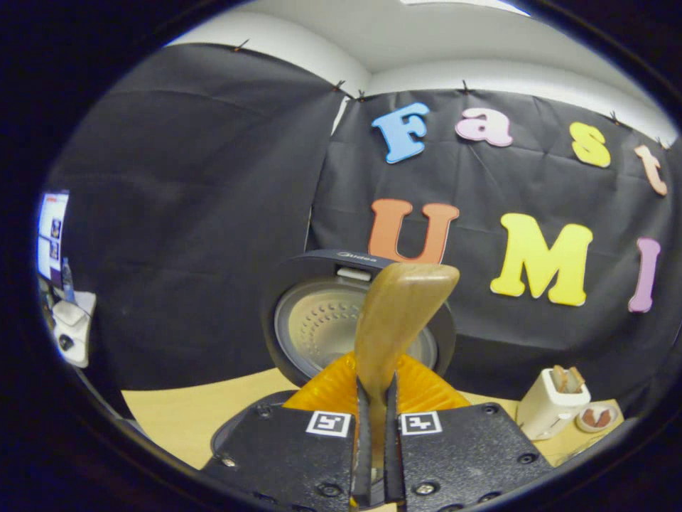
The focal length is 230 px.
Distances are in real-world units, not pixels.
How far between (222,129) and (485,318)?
3.707 ft

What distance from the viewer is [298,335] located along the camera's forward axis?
227 mm

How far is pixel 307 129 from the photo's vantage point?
812 mm

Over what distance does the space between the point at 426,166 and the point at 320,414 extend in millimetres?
839

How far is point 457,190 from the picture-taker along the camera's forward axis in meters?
0.650

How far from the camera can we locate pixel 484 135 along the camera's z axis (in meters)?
0.593

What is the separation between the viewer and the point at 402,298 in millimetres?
77

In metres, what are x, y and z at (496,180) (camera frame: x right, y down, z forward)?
(0.502, -0.291, 0.581)

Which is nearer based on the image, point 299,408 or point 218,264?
point 299,408

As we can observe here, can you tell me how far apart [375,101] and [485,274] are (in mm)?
997

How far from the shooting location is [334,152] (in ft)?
2.873

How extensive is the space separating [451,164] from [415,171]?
136 millimetres

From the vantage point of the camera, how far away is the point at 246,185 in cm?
72.3

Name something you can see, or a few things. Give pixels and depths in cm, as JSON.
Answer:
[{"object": "wooden spoon", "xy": [399, 313], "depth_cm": 7.9}, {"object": "dull perforated inner lid", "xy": [336, 324], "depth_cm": 20.6}]

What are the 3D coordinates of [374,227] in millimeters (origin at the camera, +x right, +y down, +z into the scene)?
(114, -115, 780)

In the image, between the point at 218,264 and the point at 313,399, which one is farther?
the point at 218,264

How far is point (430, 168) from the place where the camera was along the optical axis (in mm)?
705

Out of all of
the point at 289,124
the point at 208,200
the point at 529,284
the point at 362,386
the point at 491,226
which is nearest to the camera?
the point at 362,386
